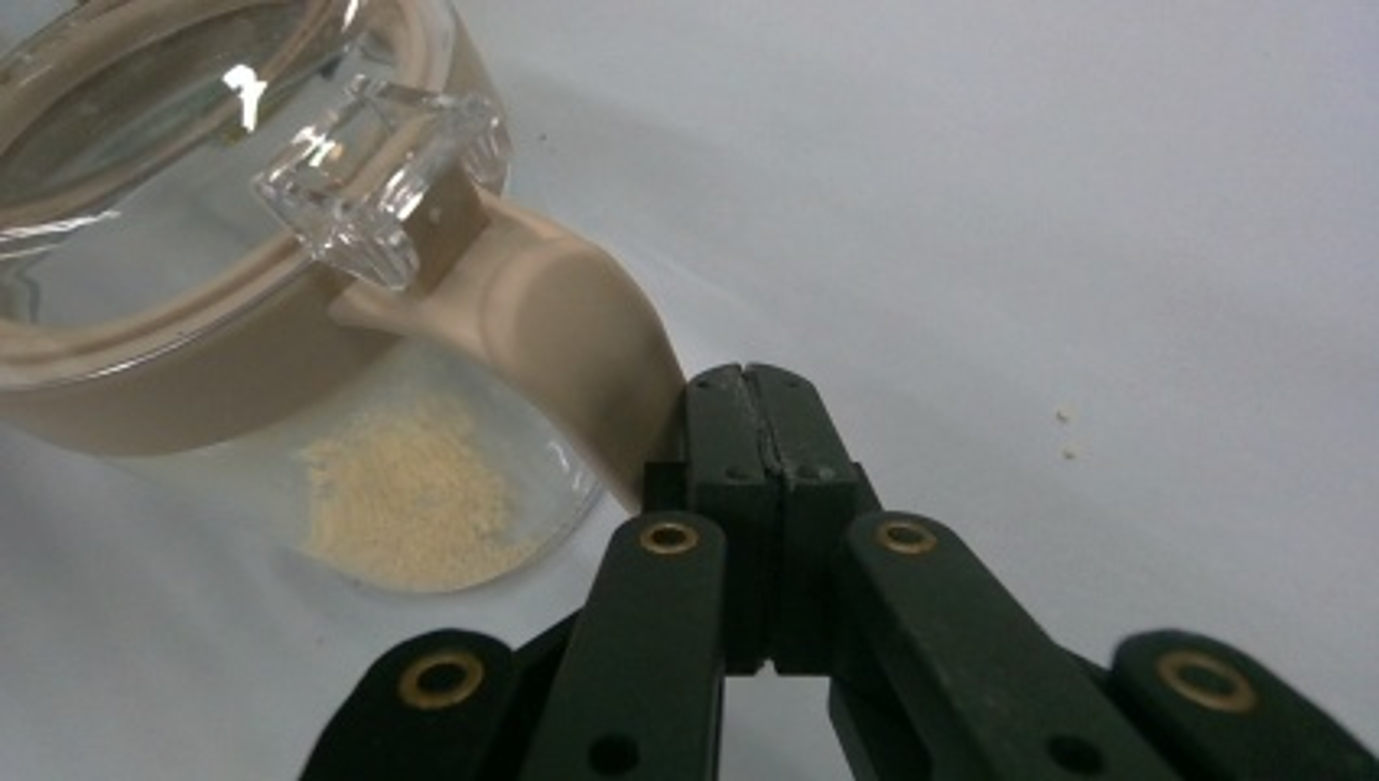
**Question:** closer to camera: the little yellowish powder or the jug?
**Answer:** The jug.

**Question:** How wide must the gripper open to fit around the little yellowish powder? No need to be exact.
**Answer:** Around 2 inches.

